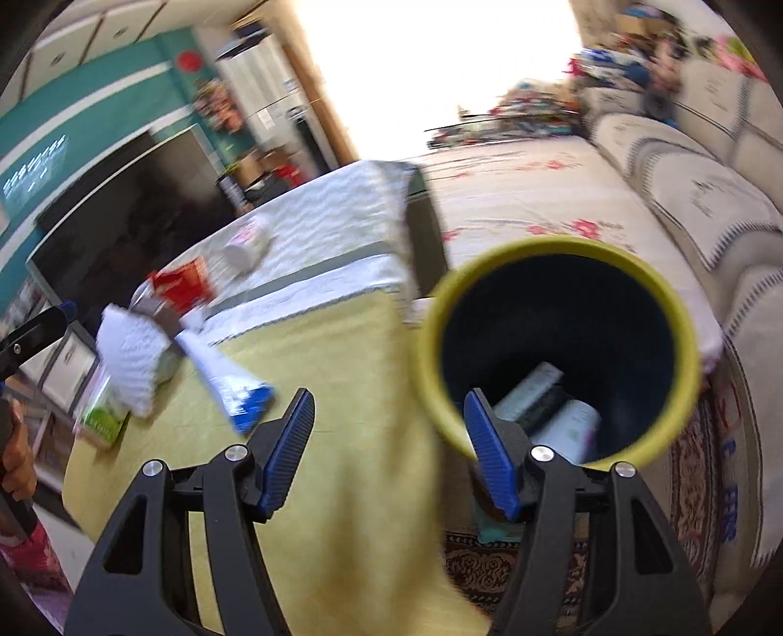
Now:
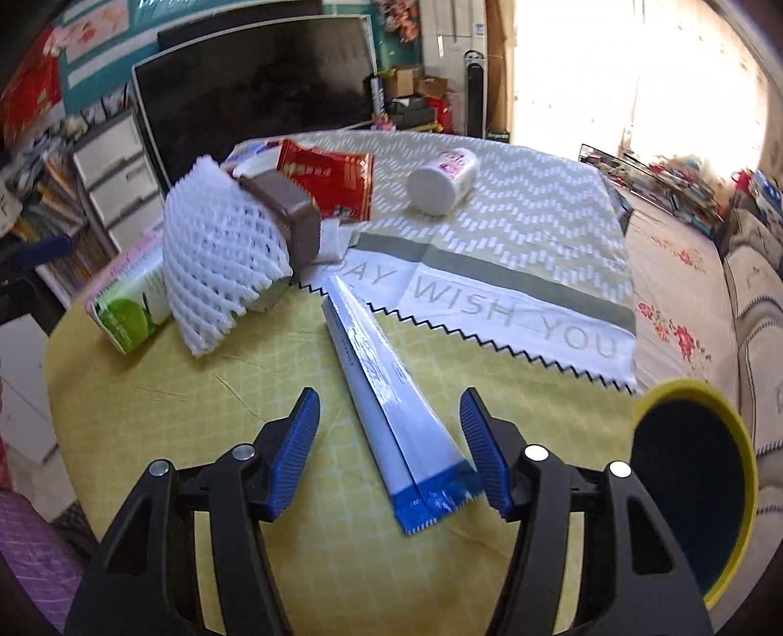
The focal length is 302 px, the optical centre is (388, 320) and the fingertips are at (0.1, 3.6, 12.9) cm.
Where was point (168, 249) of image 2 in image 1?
[110, 369]
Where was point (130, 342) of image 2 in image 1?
[109, 434]
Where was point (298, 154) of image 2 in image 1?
[159, 279]
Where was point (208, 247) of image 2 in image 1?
[127, 352]
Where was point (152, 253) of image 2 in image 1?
[103, 377]
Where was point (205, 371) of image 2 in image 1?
[152, 425]
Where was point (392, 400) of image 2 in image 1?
[219, 380]
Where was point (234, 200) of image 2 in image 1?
[129, 321]
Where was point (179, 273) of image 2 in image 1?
[119, 376]
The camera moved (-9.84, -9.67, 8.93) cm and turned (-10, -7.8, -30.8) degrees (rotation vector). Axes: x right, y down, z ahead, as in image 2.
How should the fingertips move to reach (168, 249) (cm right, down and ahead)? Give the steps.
Match in image 1: (110, 369)
Lens distortion: too large to triangulate
Estimated depth ≈ 16.6 cm
Right of the camera ≈ -15.5 cm
Down from the camera ≈ -5.0 cm
Offset = (right, down, depth) - fingertips = (-15.5, -5.0, 16.6) - (0.1, 3.6, 12.9) = (-15.6, -8.6, 3.7) cm
Between the fingers? no
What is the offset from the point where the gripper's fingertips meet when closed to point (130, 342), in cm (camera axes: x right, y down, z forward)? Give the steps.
Match in image 1: (109, 434)
Lens distortion: too large to triangulate
Estimated depth ≈ 16.8 cm
Right of the camera ≈ -19.8 cm
Down from the camera ≈ 1.7 cm
Offset = (right, down, depth) - fingertips = (-19.8, 1.7, 16.8) - (0.1, 3.6, 12.9) = (-19.9, -1.9, 3.9) cm
Between the fingers? no
